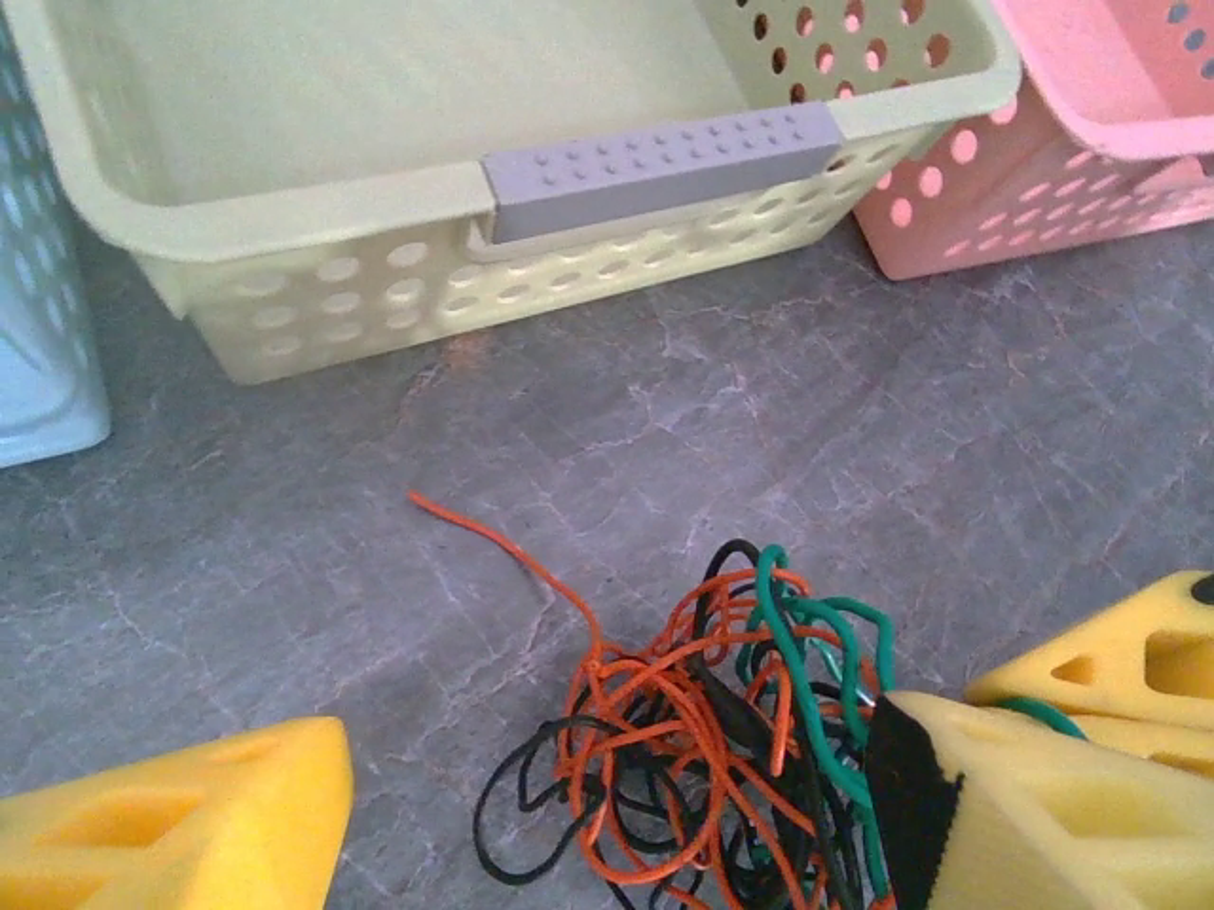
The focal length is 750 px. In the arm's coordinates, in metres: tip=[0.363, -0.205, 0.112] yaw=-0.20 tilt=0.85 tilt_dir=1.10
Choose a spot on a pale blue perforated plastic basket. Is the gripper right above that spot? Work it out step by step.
Pale blue perforated plastic basket: pixel (52, 393)
Going straight down, the gripper lands at: (494, 735)
Offset right in the picture ≈ -0.096 m
Offset up in the picture ≈ 0.063 m
Picture right, in the arm's axes = (cos(yaw), sin(yaw)) = (cos(-0.20), sin(-0.20)) = (0.980, -0.199)
Picture up, in the arm's axes = (-sin(yaw), cos(yaw)) = (0.199, 0.980)
Move = offset right * picture right + offset up * picture up = -0.096 * (0.980, -0.199) + 0.063 * (0.199, 0.980) = (-0.082, 0.081) m
New position = tip + move = (0.363, -0.205) + (-0.082, 0.081) = (0.281, -0.124) m
Distance to move = sqrt((-0.082)^2 + 0.081^2) = 0.115 m
Lined up (within 0.02 m)? 0.115 >= 0.02, so no
